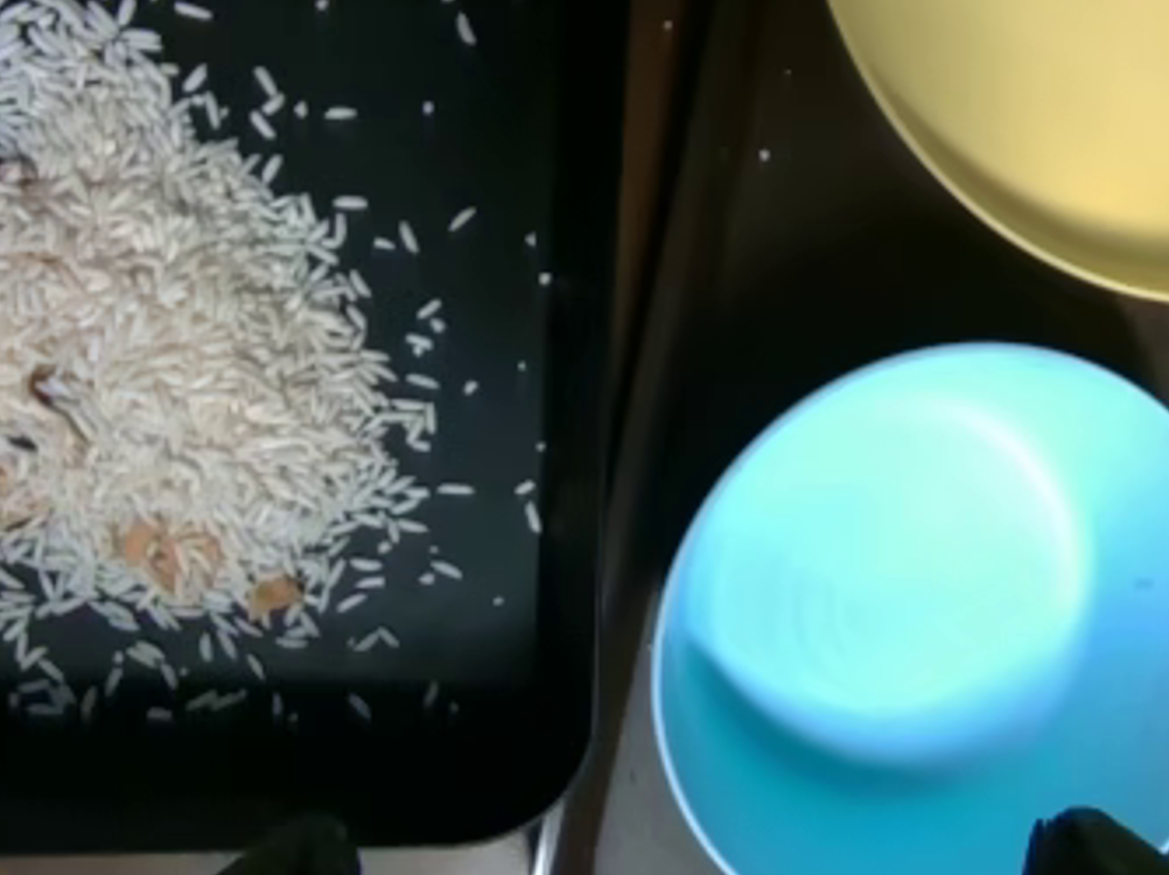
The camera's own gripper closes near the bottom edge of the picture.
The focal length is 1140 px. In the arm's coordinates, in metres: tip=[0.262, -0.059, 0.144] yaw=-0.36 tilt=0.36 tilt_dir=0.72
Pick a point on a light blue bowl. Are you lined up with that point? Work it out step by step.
Light blue bowl: at (964, 610)
Spot straight below the gripper: (558, 536)
Offset right in the picture ≈ 0.093 m
Offset up in the picture ≈ -0.020 m
Picture right, in the arm's axes = (cos(yaw), sin(yaw)) = (cos(-0.36), sin(-0.36)) = (0.936, -0.352)
Picture up, in the arm's axes = (-sin(yaw), cos(yaw)) = (0.352, 0.936)
Move = offset right × picture right + offset up × picture up = 0.093 × (0.936, -0.352) + (-0.020) × (0.352, 0.936) = (0.080, -0.051) m
New position = tip + move = (0.262, -0.059) + (0.080, -0.051) = (0.342, -0.110) m
Distance to move = √(0.080² + (-0.051)²) = 0.095 m
Lined up (within 0.02 m)? 0.095 ≥ 0.02, so no
